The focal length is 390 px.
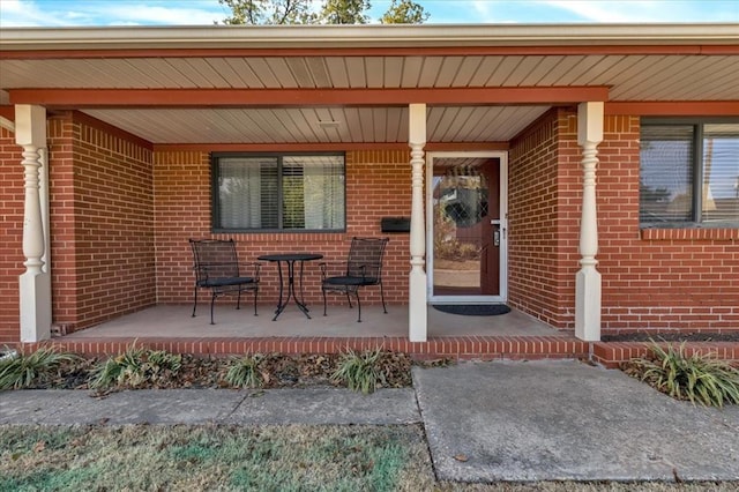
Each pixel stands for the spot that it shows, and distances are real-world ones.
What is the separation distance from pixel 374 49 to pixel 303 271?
9.88 ft

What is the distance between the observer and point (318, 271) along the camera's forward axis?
502 centimetres

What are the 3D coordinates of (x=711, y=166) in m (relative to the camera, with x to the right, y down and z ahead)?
(3.39, -0.78, 3.82)

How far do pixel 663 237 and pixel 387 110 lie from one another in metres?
2.84

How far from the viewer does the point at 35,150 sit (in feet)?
10.9

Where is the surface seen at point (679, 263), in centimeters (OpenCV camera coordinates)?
(294, 17, 366)

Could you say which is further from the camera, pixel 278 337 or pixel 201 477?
pixel 278 337

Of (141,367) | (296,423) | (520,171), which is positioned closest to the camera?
(296,423)

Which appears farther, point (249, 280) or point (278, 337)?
point (249, 280)

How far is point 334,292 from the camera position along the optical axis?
498 centimetres

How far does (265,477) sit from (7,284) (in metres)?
3.55

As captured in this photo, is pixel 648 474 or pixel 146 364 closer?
pixel 648 474

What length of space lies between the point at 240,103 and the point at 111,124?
1887 millimetres

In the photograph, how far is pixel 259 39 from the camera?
2.57 m

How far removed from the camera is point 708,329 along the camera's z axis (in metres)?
3.66

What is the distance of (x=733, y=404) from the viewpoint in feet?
8.16

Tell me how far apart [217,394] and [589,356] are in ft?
9.71

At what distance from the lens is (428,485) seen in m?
1.70

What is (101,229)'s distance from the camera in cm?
400

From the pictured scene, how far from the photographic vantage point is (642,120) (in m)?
3.73

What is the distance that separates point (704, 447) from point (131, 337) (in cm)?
404

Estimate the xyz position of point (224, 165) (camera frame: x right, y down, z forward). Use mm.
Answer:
(-1939, -1074, 5168)

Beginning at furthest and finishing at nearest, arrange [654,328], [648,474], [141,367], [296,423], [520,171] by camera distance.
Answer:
[520,171] → [654,328] → [141,367] → [296,423] → [648,474]
